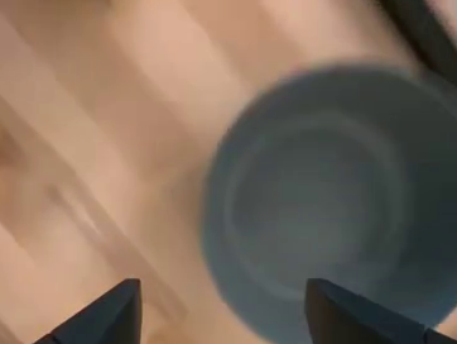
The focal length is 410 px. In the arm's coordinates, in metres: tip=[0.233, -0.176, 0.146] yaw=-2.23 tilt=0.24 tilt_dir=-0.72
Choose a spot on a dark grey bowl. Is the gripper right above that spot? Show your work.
Dark grey bowl: at (350, 187)
Spot straight below the gripper: (209, 226)
Error right in the image: about 0.092 m
Error up in the image: about 0.025 m
Image right, in the arm's axes = (cos(yaw), sin(yaw)) = (cos(-2.23), sin(-2.23)) = (-0.612, -0.790)
Image up, in the arm's axes = (-sin(yaw), cos(yaw)) = (0.790, -0.612)
Move = error right * image right + error up * image up = 0.092 * (-0.612, -0.790) + 0.025 * (0.790, -0.612) = (-0.037, -0.088) m
New position = tip + move = (0.233, -0.176) + (-0.037, -0.088) = (0.196, -0.264) m
Length of the move = sqrt((-0.037)^2 + (-0.088)^2) = 0.095 m
Lined up (within 0.02 m)? 0.095 >= 0.02, so no
